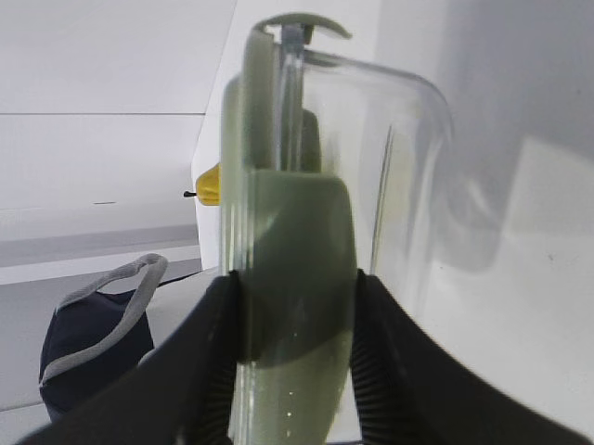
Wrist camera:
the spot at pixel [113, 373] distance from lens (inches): 15.3
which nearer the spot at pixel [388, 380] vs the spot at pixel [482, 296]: spot at pixel [388, 380]
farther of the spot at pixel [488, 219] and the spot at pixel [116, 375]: spot at pixel [116, 375]
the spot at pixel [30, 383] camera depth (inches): 45.5
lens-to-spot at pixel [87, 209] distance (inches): 44.8
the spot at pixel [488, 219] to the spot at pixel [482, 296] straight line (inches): 1.4
